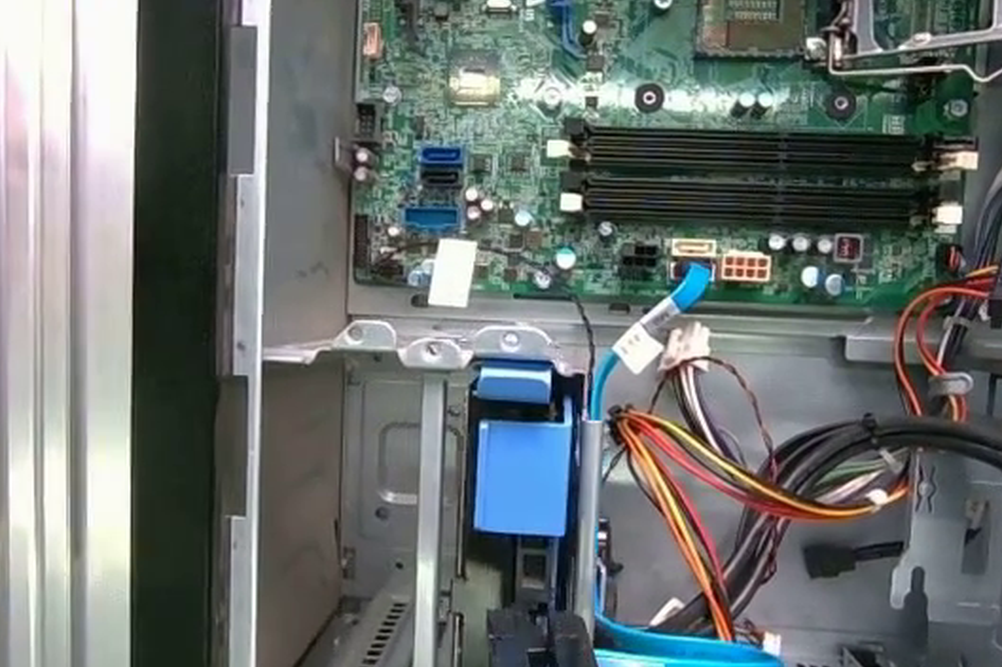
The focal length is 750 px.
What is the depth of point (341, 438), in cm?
33.4
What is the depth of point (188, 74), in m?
0.157
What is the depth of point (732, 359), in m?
0.314
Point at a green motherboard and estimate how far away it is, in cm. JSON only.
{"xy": [599, 99], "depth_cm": 30.3}
